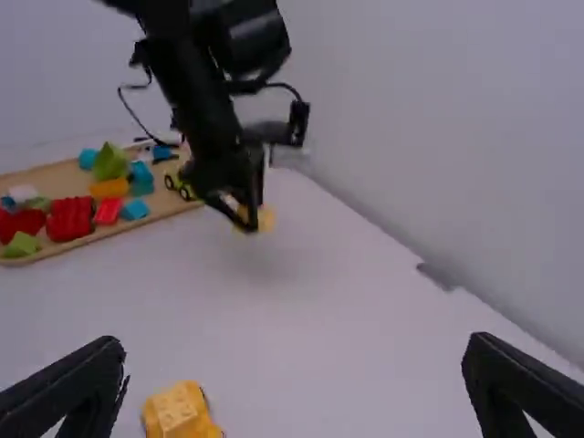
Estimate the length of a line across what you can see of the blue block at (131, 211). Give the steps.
True span ≈ 4.4 cm
Opposite edges: (122, 215), (147, 205)
Span in the image = √((147 - 122)² + (215 - 205)²) = 27 px
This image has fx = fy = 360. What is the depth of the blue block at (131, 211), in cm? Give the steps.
Distance = focal length · true span / span in the image = 360 · 4.4 / 27 = 58.7 cm
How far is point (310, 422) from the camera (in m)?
0.368
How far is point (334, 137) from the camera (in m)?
0.702
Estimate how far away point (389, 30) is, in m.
0.542
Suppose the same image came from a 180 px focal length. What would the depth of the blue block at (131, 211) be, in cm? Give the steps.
Distance = focal length · true span / span in the image = 180 · 4.4 / 27 = 29.3 cm
